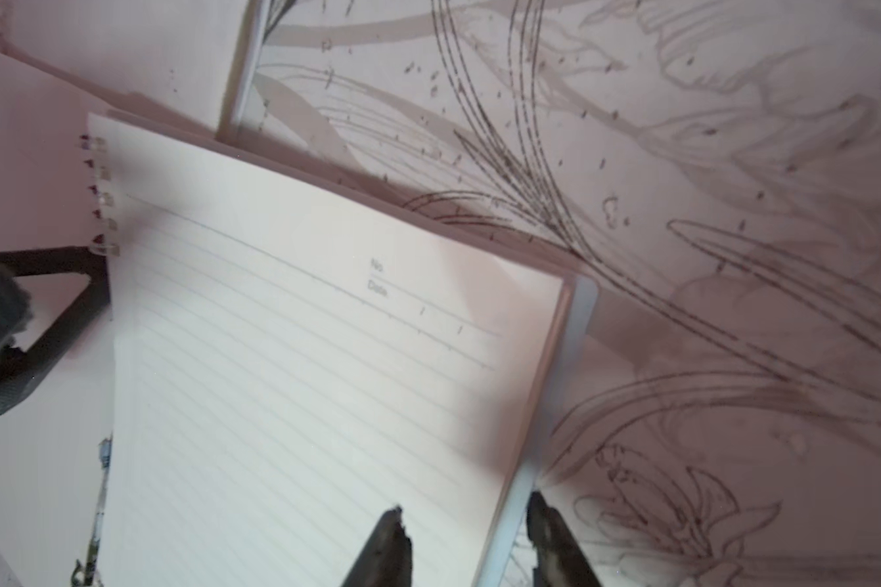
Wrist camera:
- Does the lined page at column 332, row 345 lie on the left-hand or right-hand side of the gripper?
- Left.
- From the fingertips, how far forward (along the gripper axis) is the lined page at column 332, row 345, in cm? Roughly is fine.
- It's 5 centimeters.
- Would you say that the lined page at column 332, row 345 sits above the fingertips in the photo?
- Yes.
